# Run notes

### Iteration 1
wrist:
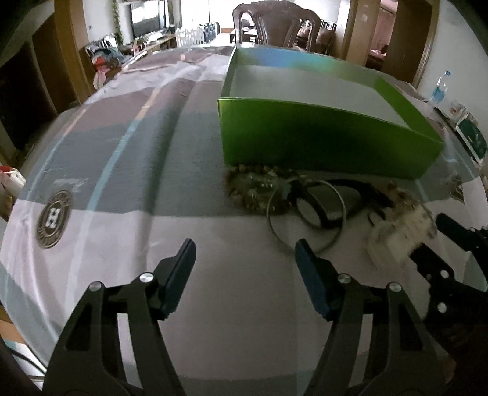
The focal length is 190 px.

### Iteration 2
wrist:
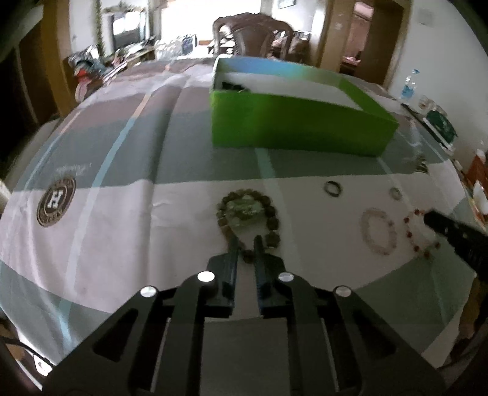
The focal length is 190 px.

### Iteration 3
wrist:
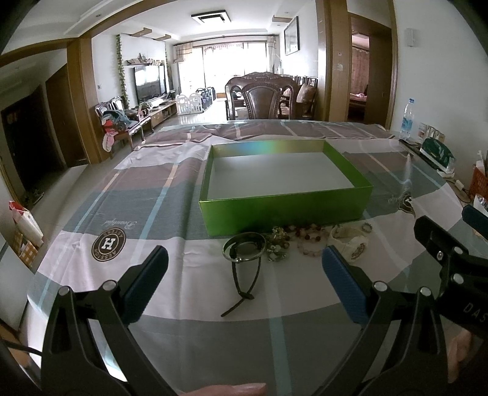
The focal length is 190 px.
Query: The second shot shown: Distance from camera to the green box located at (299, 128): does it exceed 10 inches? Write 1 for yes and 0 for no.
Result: 0
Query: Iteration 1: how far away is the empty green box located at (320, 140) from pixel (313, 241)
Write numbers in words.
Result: Three inches.
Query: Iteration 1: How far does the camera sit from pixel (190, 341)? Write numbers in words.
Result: Four inches.
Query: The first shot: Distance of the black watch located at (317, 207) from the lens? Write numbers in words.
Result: Six inches.
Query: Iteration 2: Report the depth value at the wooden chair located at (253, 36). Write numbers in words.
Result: Thirty inches.
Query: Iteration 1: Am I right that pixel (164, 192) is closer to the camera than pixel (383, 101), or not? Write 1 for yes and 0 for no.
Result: 1
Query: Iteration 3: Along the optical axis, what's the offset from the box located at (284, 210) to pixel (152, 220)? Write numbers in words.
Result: Two inches.
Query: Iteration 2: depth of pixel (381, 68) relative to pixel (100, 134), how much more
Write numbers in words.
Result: Sixty-four inches.
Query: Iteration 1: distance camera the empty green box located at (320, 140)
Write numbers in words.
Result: Six inches.
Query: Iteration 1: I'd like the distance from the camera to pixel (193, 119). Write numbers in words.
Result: Nine inches.
